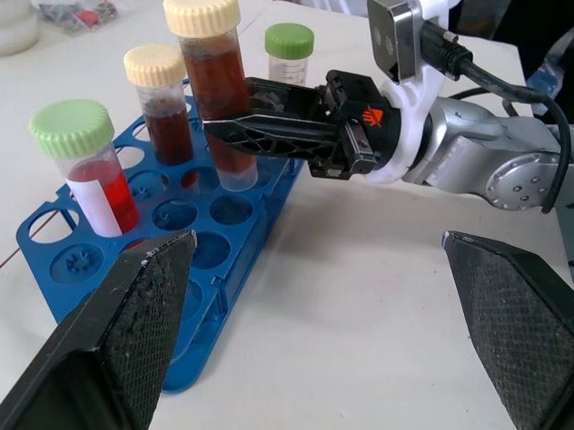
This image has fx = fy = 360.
Find a cream-capped brown test tube and give the pixel. Return JSON. Answer: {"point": [212, 83]}
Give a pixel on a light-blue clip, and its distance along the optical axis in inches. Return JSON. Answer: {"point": null, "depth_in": null}
which is nearer, the point at (530, 119) or the point at (153, 283)
Return JSON. Answer: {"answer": "point at (153, 283)"}
What's the depth of the point at (228, 224) in this frame? Measure in inches. Return JSON. Answer: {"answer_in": 9.4}
What depth would a depth sensor at the camera report for the blue rack at (210, 246)? Measure in inches. Return JSON. Answer: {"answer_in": 8.9}
